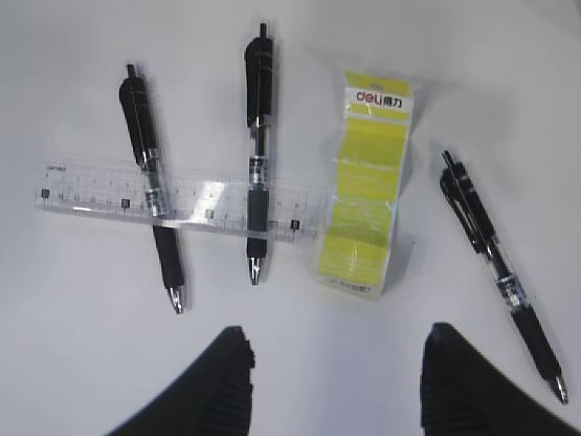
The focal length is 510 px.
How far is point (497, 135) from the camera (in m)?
0.283
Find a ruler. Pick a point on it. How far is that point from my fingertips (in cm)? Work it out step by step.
Where the fingertips would meet: at (331, 339), depth: about 12.1 cm
Ruler: at (98, 189), depth: about 30.3 cm
Ahead = object depth - fingertip depth = 30.3 - 12.1 = 18.2 cm
Right of the fingertips: about -13.8 cm
Down from the fingertips: about -5.0 cm
Distance = sqrt(ahead^2 + right^2 + down^2) = sqrt(18.2^2 + (-13.8)^2 + (-5.0)^2) = 23.4 cm
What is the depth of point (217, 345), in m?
0.105
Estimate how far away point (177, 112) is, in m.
0.307
